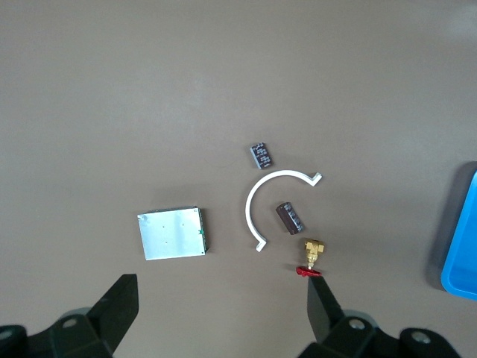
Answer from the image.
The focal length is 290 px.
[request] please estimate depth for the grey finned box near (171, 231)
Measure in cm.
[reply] approximately 59.2 cm
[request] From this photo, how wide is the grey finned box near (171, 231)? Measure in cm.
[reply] approximately 13.2 cm
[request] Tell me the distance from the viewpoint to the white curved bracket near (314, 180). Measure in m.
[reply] approximately 0.564 m
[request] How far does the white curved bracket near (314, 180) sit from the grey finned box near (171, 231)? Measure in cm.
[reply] approximately 30.4 cm
